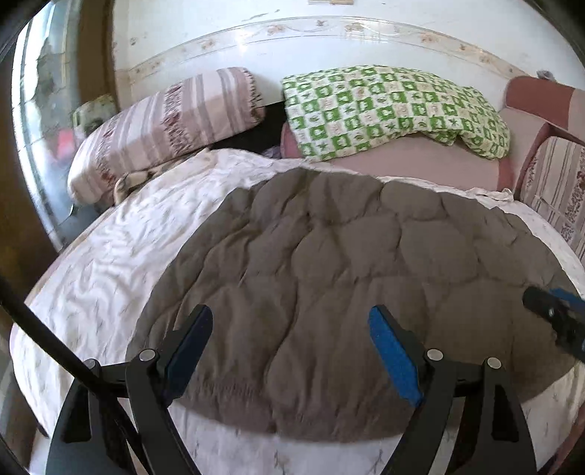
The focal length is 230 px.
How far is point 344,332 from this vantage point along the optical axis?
139mm

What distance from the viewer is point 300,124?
1.831 feet

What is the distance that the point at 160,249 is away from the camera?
36.1 centimetres

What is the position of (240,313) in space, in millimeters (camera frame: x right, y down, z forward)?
(-39, 57, 162)

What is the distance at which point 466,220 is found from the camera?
0.758 ft

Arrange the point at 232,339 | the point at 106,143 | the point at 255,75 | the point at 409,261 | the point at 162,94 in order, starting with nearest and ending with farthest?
the point at 232,339
the point at 409,261
the point at 106,143
the point at 162,94
the point at 255,75

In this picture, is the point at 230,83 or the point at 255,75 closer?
the point at 230,83

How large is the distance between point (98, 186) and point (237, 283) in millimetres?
766

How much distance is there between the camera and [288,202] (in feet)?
0.873

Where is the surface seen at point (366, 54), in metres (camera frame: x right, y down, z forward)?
(0.282, -0.704, 0.638)

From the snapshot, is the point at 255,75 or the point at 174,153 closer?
the point at 174,153

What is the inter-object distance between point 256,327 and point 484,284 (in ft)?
0.646

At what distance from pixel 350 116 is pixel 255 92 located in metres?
0.288

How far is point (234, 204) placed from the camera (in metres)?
0.305

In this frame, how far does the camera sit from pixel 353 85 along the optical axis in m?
0.502

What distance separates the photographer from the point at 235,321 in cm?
15.6

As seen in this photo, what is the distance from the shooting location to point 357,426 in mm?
102

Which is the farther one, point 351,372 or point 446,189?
point 446,189

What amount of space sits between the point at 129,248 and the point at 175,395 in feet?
1.368

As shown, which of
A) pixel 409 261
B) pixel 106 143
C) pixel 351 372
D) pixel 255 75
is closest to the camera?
pixel 351 372

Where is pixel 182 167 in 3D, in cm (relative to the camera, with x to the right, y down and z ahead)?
(-32.5, -21.0, 60.8)

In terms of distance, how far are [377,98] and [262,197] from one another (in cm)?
44.6

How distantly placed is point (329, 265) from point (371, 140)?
47.9cm
